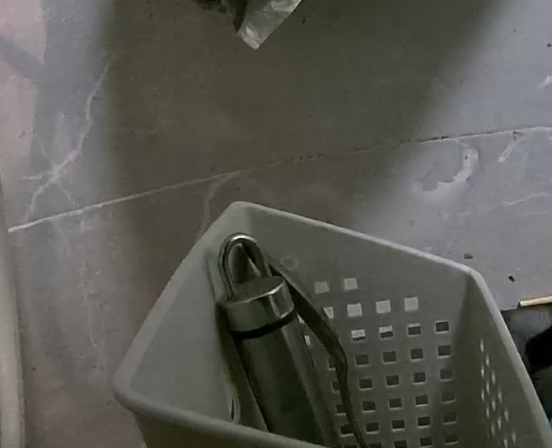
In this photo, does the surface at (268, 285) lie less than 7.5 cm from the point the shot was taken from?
No.

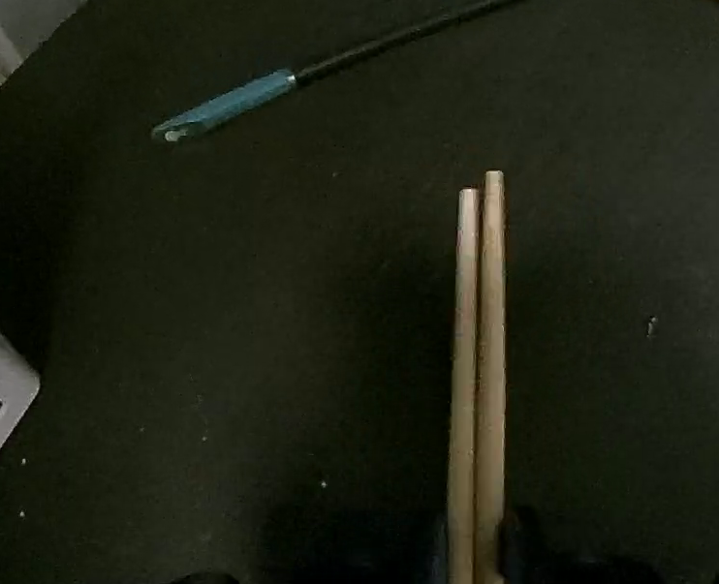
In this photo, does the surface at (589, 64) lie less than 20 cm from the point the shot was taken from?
No.

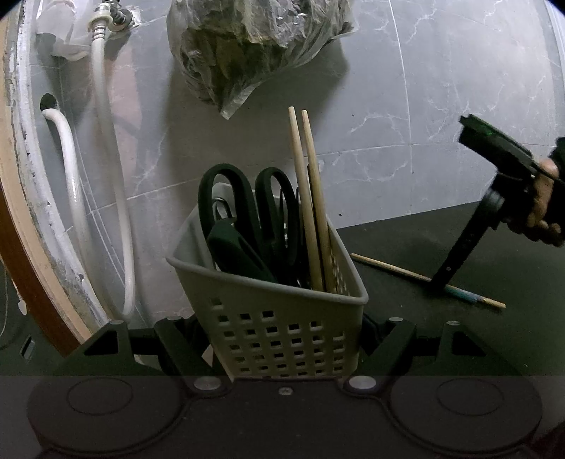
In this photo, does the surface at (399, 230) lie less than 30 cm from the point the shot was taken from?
No.

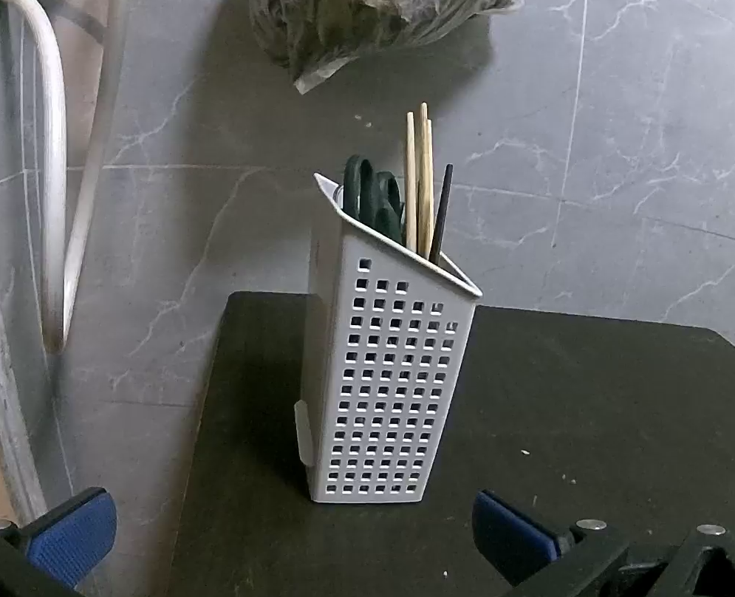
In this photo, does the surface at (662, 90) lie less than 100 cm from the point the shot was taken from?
Yes.

